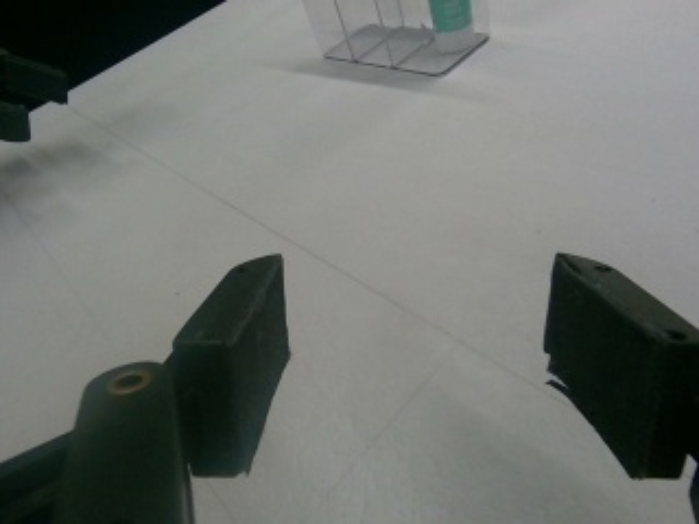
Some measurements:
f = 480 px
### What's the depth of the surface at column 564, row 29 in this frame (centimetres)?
29.8 cm

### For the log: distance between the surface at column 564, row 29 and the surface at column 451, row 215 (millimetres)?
180 mm

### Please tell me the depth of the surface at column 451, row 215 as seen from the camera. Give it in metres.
0.215 m

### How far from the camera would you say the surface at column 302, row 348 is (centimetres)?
19.1 cm

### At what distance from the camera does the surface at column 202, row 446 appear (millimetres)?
73 mm

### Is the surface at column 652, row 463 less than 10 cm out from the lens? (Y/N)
Y

